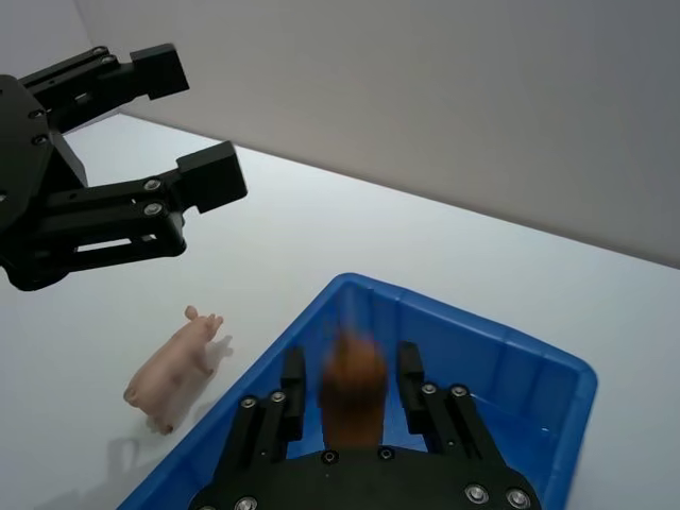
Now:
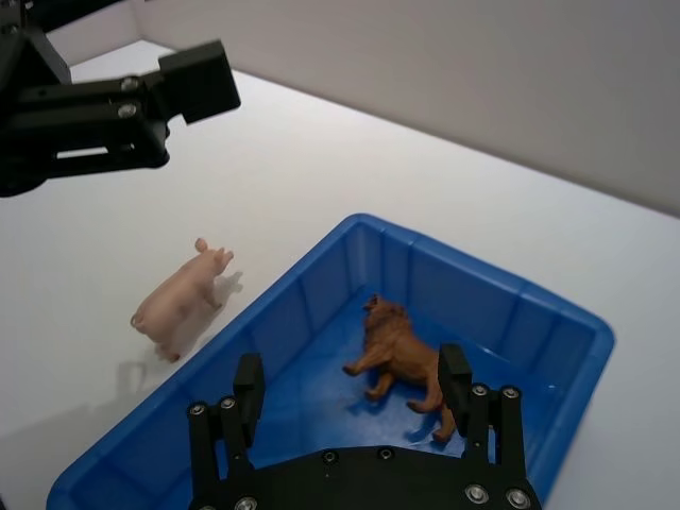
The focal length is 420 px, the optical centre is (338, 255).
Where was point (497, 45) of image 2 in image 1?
[458, 110]
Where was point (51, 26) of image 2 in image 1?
[67, 128]
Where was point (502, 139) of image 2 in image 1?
[470, 193]
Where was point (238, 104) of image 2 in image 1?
[246, 193]
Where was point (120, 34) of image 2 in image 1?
hidden
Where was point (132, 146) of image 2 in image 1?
[153, 236]
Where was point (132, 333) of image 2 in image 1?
[123, 408]
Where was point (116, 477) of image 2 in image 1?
out of view
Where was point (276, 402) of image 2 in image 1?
hidden
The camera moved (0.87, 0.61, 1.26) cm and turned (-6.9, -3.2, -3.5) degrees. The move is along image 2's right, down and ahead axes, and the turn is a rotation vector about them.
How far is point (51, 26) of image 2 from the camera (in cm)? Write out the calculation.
Match in image 1: (67, 128)
Lens distortion: small
Without the rotation = (67, 128) rotated by (6.9, 3.2, 3.5) degrees = (97, 60)
Shift in x = 97 − 51 = 46 px
Pixels from centre = 97 − 338 = -241 px
Depth = (focal length × move right − pixels from centre × move ahead) ÷ shift = (420 × 0.87 − (-241) × 1.26) ÷ 46 = (365.4 − (-303.66)) ÷ 46 = 669.06 ÷ 46 = 14.5 cm
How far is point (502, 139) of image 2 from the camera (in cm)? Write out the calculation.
Match in image 1: (470, 193)
Lens distortion: small
Without the rotation = (470, 193) rotated by (6.9, 3.2, 3.5) degrees = (505, 148)
Shift in y = 148 − 139 = 9 px, too small to triangulate
Estimated depth ≈ 45.2 cm
